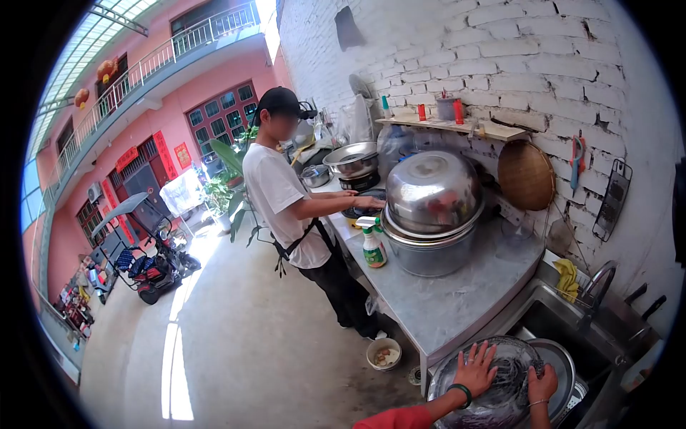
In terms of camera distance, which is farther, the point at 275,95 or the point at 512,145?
the point at 275,95

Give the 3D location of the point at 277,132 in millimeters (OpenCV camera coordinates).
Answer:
(-354, -358, 881)

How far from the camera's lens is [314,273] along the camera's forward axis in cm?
108.6

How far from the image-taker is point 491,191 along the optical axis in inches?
31.04

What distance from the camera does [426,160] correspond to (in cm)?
65.9

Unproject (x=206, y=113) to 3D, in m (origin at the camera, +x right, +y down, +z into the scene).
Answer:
(-5.263, -3.497, 5.723)

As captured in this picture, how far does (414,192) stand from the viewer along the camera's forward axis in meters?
0.584

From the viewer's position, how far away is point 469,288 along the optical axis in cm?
59.4

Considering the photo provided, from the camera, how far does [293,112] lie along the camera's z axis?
877 mm

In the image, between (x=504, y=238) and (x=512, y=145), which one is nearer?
(x=512, y=145)

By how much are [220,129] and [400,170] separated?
26.544 ft

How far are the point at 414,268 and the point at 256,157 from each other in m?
0.722

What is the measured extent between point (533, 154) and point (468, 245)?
0.401 m

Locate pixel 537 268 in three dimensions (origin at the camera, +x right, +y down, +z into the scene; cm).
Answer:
(77.0, 23.5, 67.6)

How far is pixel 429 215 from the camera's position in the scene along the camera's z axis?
0.632m

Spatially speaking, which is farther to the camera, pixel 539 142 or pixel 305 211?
pixel 305 211

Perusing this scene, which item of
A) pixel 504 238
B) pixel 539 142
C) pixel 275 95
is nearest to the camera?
pixel 539 142

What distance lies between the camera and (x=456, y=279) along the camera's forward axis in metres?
0.644

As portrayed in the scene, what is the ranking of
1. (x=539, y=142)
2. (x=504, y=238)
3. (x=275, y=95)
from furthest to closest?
1. (x=275, y=95)
2. (x=504, y=238)
3. (x=539, y=142)

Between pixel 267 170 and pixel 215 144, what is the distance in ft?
4.026

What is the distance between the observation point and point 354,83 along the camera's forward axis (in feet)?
4.823

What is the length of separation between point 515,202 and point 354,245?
0.704 meters

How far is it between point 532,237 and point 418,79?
0.918 meters
